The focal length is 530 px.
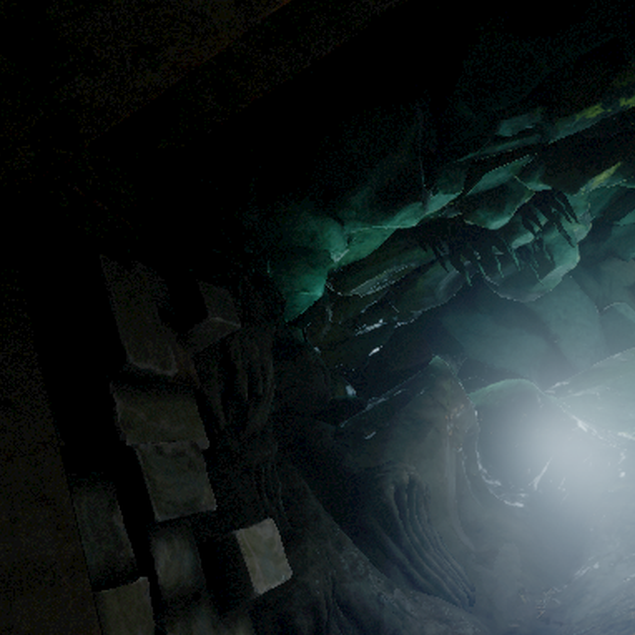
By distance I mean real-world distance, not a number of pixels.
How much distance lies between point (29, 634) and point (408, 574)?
6.76m

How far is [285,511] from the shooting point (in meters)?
6.03

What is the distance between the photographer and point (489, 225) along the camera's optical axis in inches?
641

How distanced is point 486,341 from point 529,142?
12993 millimetres

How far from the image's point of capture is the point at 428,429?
9.25 meters

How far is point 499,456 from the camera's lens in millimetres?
12554

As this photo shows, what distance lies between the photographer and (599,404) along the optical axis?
63.7ft

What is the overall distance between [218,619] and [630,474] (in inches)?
384

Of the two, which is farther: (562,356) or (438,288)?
(562,356)

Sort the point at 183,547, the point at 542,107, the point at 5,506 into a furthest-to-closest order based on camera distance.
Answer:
the point at 542,107, the point at 183,547, the point at 5,506

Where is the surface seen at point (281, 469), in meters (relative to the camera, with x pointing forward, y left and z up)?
(6.43, 0.39, -1.80)

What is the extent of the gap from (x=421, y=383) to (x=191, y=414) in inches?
306

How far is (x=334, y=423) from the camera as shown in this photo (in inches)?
389

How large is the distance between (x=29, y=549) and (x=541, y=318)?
86.2 ft

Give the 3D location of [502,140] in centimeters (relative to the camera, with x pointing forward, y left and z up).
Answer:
(1354, -492, 468)

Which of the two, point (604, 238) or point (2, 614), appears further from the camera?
point (604, 238)

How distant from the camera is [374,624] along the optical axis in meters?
5.43

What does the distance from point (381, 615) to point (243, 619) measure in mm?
3359

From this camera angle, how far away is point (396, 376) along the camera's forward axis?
1060cm

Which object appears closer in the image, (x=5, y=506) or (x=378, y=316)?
(x=5, y=506)

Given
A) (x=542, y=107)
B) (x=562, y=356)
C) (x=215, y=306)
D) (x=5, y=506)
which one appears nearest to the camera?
(x=5, y=506)

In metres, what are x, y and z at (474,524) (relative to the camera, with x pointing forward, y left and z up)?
(9.49, -2.88, -3.73)

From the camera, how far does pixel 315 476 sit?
26.7 feet
